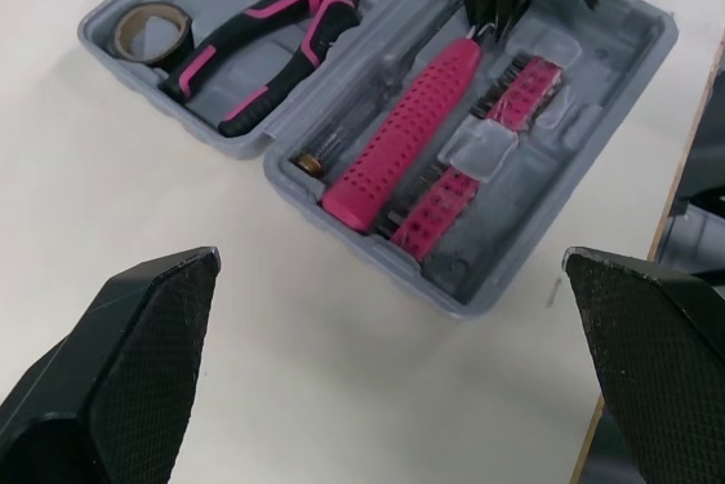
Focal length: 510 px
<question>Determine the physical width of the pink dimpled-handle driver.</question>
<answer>I'd estimate 2.3 cm.</answer>
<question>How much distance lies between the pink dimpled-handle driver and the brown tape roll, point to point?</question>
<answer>It's about 14.4 cm.</answer>
